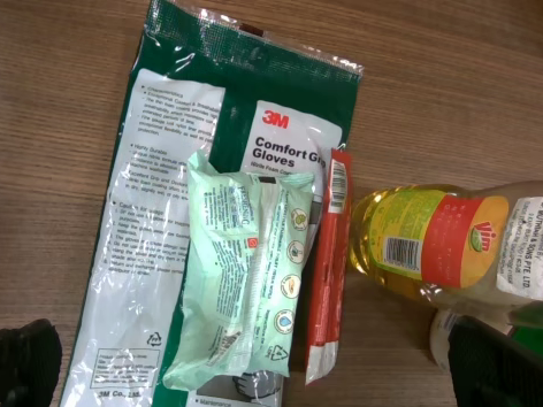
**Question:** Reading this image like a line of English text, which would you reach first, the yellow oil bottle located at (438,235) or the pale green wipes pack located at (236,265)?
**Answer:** the pale green wipes pack

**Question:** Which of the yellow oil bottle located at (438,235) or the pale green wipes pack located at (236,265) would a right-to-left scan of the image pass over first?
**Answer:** the yellow oil bottle

